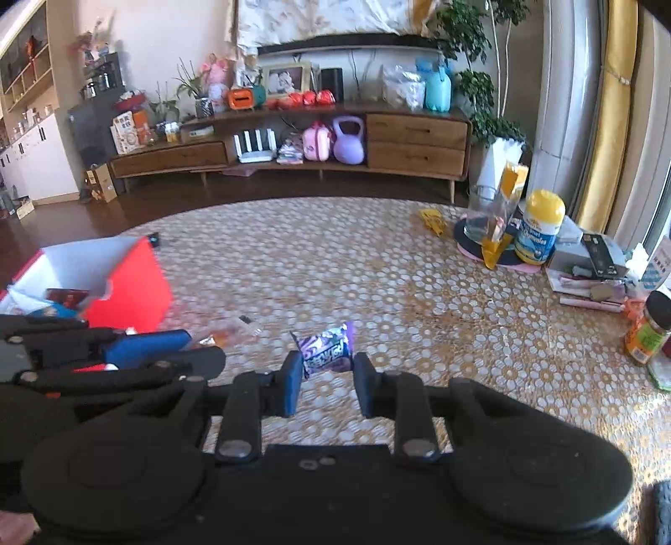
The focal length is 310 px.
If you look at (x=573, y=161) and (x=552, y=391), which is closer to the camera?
(x=552, y=391)

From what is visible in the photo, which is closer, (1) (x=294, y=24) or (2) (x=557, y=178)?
(2) (x=557, y=178)

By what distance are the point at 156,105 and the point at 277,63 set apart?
1040 mm

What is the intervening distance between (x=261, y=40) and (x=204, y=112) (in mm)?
588

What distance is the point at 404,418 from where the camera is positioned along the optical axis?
0.229 feet

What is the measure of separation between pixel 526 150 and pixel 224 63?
185.9cm

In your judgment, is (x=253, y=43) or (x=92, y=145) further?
(x=92, y=145)

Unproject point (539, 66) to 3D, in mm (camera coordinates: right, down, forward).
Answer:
(1092, -1142, 1033)

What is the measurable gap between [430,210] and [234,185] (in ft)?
5.39

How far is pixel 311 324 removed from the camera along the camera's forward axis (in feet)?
1.19

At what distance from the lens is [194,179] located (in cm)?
206.6

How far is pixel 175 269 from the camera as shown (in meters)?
0.46

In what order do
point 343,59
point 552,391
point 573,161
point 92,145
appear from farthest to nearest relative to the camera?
point 92,145, point 343,59, point 573,161, point 552,391

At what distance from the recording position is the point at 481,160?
4.496 ft

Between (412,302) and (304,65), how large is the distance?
1.78 metres

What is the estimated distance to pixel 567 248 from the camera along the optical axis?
0.38 metres

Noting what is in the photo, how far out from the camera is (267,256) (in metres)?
0.47

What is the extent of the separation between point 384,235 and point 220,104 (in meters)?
1.81

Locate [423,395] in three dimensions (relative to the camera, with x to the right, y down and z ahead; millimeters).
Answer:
(27, 31, 82)

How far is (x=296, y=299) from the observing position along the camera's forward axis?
395 mm

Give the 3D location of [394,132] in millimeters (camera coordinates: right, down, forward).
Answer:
(324, -756, 1390)

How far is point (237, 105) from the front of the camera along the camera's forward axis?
157.7 cm

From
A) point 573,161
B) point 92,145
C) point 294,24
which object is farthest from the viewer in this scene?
point 92,145
